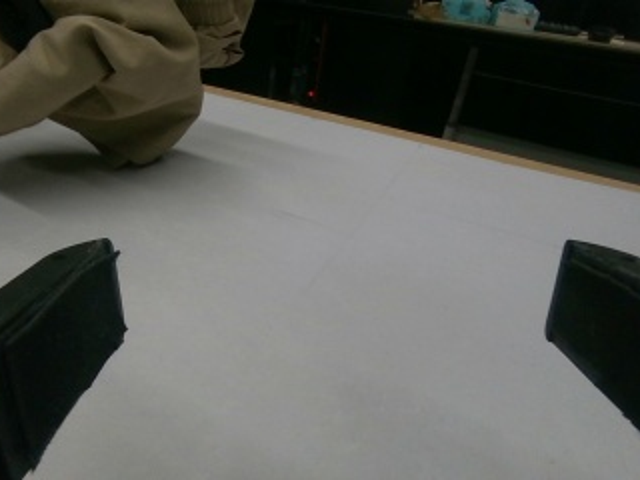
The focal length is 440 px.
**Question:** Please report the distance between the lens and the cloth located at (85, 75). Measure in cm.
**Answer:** 25.0 centimeters

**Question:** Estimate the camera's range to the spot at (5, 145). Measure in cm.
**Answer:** 33.9 centimeters

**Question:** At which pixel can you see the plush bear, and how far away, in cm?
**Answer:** can't see any plush bear

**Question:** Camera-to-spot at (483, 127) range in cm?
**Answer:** 170.2 centimeters

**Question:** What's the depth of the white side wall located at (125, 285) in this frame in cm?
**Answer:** not in this picture

